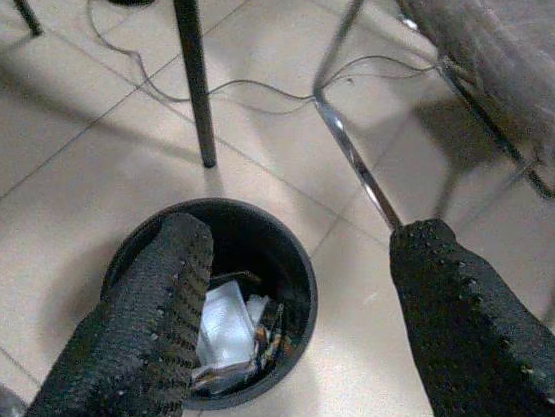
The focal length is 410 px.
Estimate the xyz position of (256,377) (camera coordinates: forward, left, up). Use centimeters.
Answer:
(61.2, 3.1, -25.4)

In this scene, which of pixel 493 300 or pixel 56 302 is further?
pixel 56 302

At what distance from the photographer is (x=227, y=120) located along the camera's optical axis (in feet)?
2.965

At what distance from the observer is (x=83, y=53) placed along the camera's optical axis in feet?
3.126

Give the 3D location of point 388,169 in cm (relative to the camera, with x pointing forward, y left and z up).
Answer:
(88.5, -24.4, 8.5)

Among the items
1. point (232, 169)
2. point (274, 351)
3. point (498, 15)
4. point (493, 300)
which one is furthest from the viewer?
point (232, 169)

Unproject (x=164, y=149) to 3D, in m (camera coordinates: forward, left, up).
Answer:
(0.852, 0.237, 0.124)

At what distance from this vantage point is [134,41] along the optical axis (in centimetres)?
98.1

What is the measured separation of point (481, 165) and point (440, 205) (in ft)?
0.500

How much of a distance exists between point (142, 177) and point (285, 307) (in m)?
0.411

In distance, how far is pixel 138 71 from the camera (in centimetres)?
93.9

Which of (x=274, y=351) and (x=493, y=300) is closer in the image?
(x=493, y=300)

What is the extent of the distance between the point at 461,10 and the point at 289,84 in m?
0.491

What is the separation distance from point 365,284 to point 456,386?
725 millimetres

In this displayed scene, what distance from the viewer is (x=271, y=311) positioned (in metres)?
0.643

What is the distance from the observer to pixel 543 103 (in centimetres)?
45.3

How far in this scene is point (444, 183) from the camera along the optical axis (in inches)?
34.50

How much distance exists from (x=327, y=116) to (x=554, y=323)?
2.001ft

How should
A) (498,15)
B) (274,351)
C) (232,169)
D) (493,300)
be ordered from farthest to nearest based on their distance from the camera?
(232,169)
(274,351)
(498,15)
(493,300)

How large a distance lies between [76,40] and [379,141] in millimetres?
761

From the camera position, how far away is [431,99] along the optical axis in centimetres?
97.8

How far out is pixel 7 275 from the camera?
70.2cm
